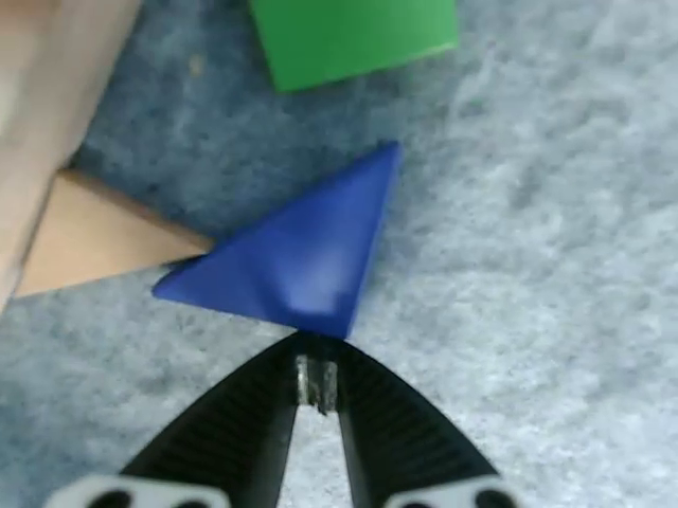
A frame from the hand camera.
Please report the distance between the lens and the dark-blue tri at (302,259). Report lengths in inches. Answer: Maybe 4.2 inches.
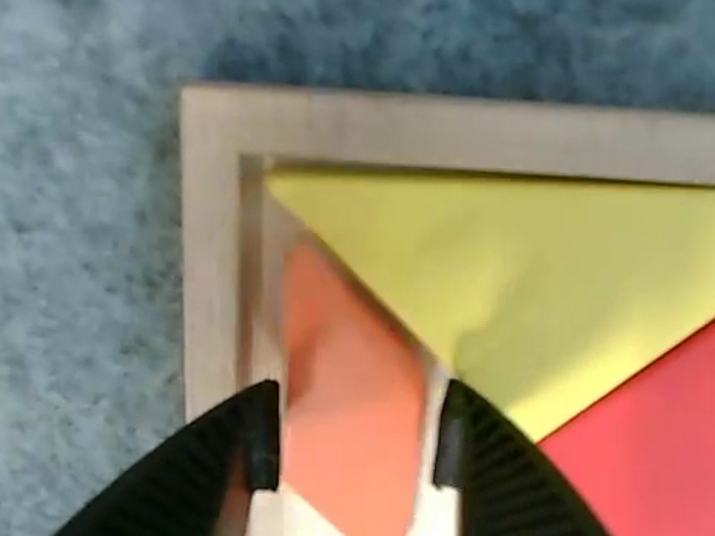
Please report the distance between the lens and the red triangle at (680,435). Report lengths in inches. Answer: Maybe 5.0 inches.
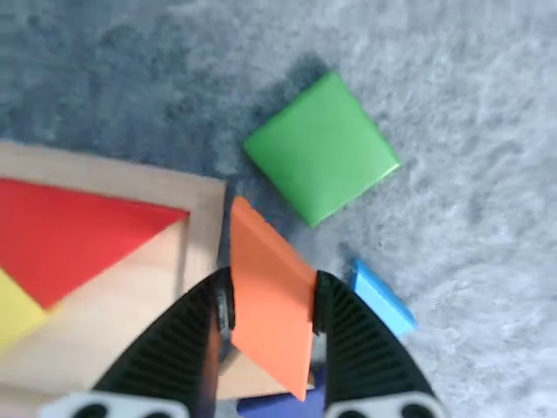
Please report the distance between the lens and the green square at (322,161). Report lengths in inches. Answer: Maybe 4.7 inches.
